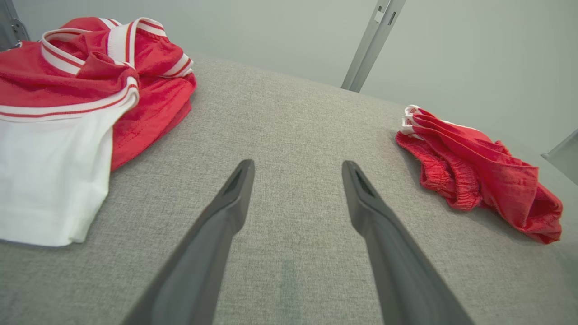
What is the depth value of the spot at (x=387, y=254) (millimetres)? No need to be exact.
67 millimetres.
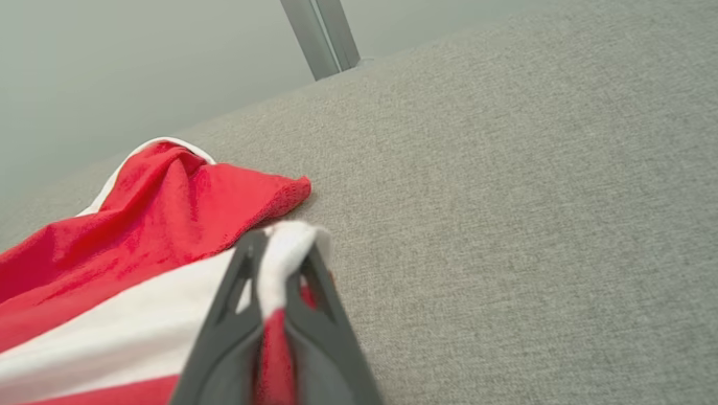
What is the depth value of the spot at (x=490, y=298) (millimetres)? No need to be exact.
230 millimetres.
